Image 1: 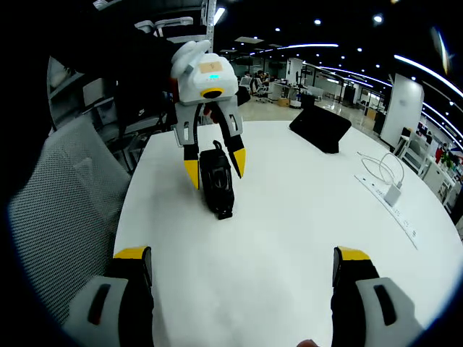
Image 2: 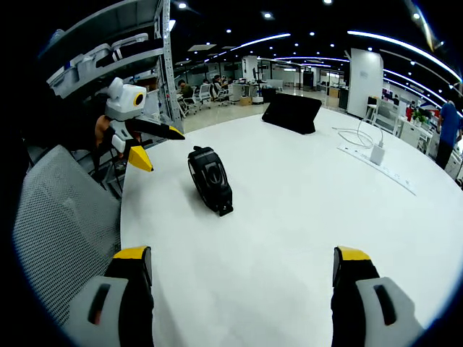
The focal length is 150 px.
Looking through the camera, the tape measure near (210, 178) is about 215 mm away.
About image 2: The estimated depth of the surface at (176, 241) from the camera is 200 mm.
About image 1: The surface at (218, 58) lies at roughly 147 mm from the camera.
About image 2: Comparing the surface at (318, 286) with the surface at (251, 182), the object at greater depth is the surface at (251, 182).
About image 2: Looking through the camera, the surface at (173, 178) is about 332 mm away.
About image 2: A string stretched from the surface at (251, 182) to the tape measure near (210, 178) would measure 105 mm.
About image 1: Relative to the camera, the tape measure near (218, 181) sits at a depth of 223 mm.
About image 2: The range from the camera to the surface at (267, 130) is 524 mm.
